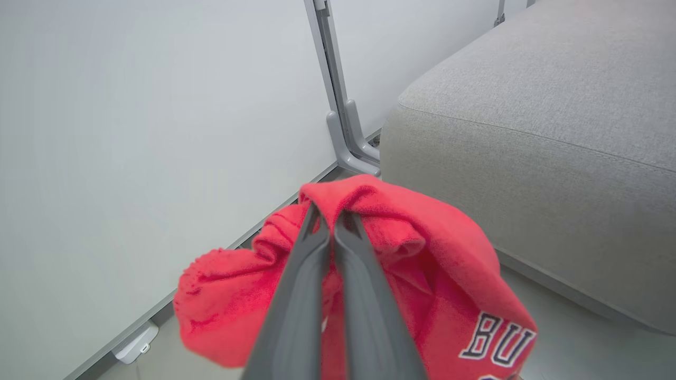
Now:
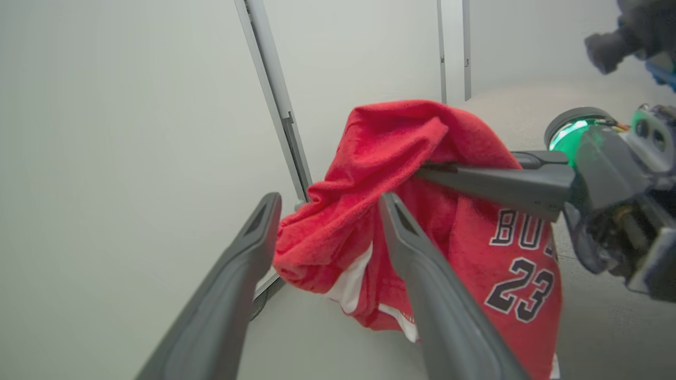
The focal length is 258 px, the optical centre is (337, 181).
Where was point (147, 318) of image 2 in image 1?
[184, 219]
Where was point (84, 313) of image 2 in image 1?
[124, 211]
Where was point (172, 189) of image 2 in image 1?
[199, 87]
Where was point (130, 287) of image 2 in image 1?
[166, 189]
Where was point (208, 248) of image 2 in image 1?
[239, 156]
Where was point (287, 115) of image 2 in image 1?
[323, 5]
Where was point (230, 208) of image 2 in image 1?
[260, 115]
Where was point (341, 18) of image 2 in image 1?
out of view
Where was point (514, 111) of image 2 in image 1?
[597, 13]
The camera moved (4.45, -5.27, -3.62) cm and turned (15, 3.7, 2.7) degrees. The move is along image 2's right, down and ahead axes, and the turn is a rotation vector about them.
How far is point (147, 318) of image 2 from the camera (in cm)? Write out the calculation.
In image 1: (184, 219)
Lens distortion: too large to triangulate
Estimated depth ≈ 52.8 cm
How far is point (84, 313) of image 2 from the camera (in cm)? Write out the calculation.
In image 1: (124, 211)
Lens distortion: too large to triangulate
Estimated depth ≈ 44.7 cm
